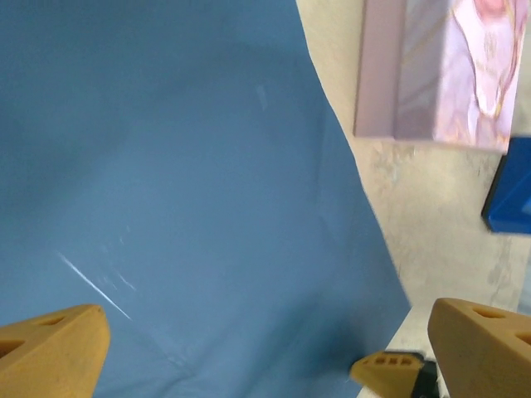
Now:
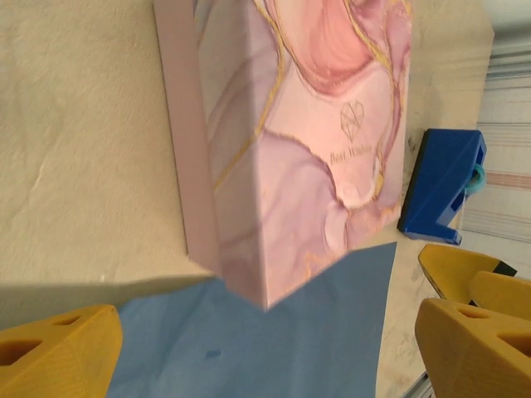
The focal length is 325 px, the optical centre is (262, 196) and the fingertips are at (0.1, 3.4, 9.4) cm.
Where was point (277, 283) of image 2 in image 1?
[442, 125]
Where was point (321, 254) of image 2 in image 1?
[464, 129]
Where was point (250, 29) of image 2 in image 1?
out of view
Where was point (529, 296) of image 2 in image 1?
out of view
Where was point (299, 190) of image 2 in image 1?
[460, 69]
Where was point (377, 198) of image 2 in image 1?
[496, 119]
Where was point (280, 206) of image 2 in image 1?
[452, 70]
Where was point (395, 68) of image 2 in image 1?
[516, 29]
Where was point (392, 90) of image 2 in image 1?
[513, 43]
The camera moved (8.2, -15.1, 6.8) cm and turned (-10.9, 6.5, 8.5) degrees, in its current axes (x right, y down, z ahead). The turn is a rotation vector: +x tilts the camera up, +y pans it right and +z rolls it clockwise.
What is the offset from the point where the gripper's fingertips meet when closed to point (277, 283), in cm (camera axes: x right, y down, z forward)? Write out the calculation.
In image 1: (442, 125)
Lens distortion: small
With the camera's turn undone = (442, 125) rotated by (10.9, -6.5, -8.5) degrees = (390, 38)
Disparity in y = 38 - 283 = -245 px
Pixels from centre = 38 - 196 = -158 px
Depth = (focal length · move down - pixels from centre · move ahead) / disparity = (325 · (-15.1) - (-158) · 6.8) / (-245) = (-4907.5 - (-1074.4)) / (-245) = -3833.1 / (-245) = 15.6 cm
Right of the camera = (x - centre x) · depth / focal length = (277 - 262) · 15.6 / 325 = 0.7 cm
Down from the camera = (y - centre y) · depth / focal length = (283 - 196) · 15.6 / 325 = 4.2 cm
From the fingertips = (right, down, depth) - fingertips = (0.7, 4.2, 15.6) - (0.1, 3.4, 9.4) = (0.6, 0.8, 6.2) cm
Between the fingers? no
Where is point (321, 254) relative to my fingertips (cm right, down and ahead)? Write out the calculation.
In image 1: (464, 129)
Lens distortion: small
With the camera's turn undone = (464, 129) rotated by (10.9, -6.5, -8.5) degrees = (411, 40)
Disparity in y = 40 - 254 = -214 px
Pixels from centre = 40 - 196 = -156 px
Depth = (focal length · move down - pixels from centre · move ahead) / disparity = (325 · (-15.1) - (-156) · 6.8) / (-214) = (-4907.5 - (-1060.8)) / (-214) = -3846.7 / (-214) = 18.0 cm
Right of the camera = (x - centre x) · depth / focal length = (321 - 262) · 18.0 / 325 = 3.3 cm
Down from the camera = (y - centre y) · depth / focal length = (254 - 196) · 18.0 / 325 = 3.2 cm
From the fingertips = (right, down, depth) - fingertips = (3.3, 3.2, 18.0) - (0.1, 3.4, 9.4) = (3.2, -0.2, 8.6) cm
Between the fingers? no
